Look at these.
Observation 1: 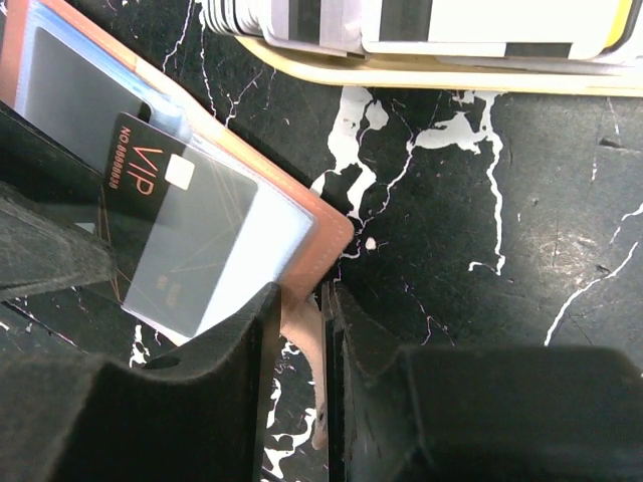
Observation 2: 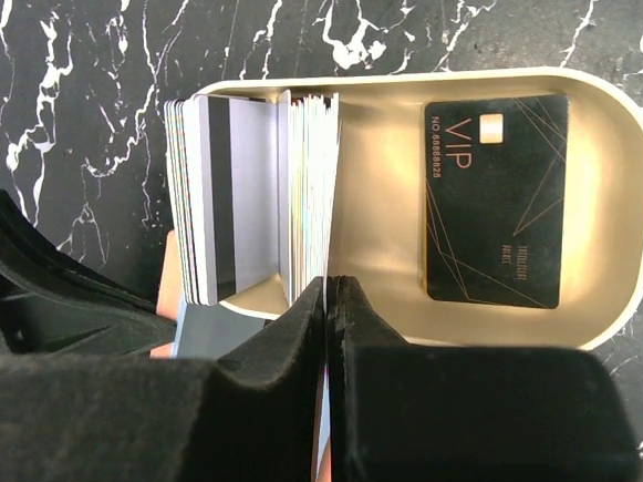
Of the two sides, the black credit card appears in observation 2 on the right.
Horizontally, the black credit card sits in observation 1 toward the left.
